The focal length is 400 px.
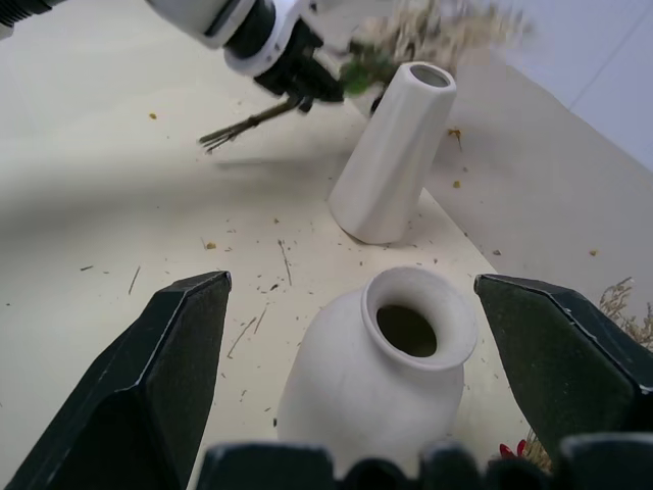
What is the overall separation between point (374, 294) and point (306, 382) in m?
0.058

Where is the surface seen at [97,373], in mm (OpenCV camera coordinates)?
(-34, 19, 60)

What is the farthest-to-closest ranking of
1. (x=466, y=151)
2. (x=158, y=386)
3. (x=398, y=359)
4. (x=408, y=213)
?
(x=466, y=151), (x=408, y=213), (x=398, y=359), (x=158, y=386)

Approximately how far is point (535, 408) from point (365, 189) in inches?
10.14

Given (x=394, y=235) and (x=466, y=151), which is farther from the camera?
(x=466, y=151)

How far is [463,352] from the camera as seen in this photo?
0.510 feet

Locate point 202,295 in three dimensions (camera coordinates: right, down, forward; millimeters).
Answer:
(-25, 10, 83)

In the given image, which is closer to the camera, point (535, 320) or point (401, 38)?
point (535, 320)

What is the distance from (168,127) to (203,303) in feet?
1.187

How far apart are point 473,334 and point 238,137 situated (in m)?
0.327

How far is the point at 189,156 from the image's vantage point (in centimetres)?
37.9

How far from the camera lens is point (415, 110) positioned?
0.277 meters

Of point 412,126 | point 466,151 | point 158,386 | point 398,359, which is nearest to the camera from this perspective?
point 158,386

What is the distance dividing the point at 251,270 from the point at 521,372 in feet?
0.842

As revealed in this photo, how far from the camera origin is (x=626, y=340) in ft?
0.212

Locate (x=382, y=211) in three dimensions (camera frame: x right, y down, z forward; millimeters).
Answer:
(50, -28, 334)

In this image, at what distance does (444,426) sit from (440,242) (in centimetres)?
24.0

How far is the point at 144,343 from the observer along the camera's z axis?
6.4cm

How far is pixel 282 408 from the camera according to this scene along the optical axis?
23.9cm

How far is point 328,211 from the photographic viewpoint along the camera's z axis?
1.255 feet

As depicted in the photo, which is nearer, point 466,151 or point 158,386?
point 158,386

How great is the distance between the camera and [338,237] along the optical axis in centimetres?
36.5

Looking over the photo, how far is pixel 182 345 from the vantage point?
71 millimetres
